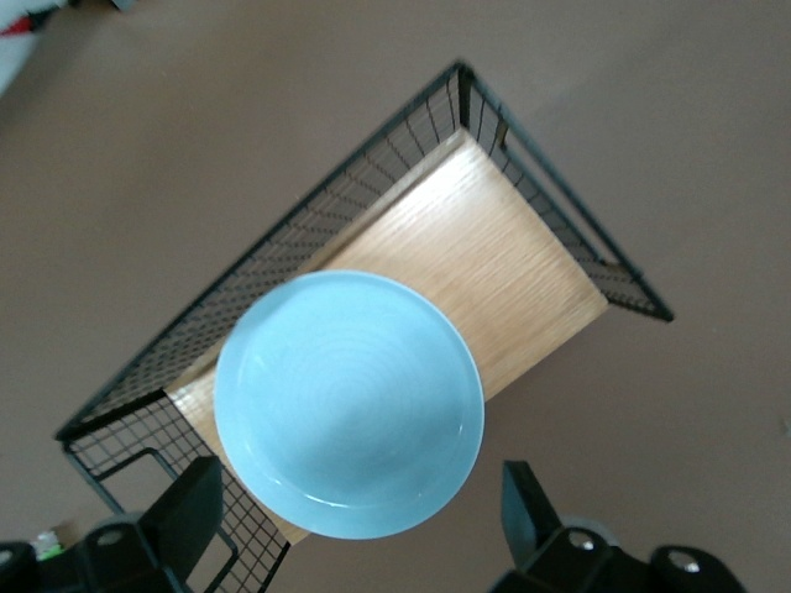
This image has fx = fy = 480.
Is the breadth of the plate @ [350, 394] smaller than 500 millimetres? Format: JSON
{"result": true}
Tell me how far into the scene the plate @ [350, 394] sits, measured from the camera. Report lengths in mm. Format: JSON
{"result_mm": 335}
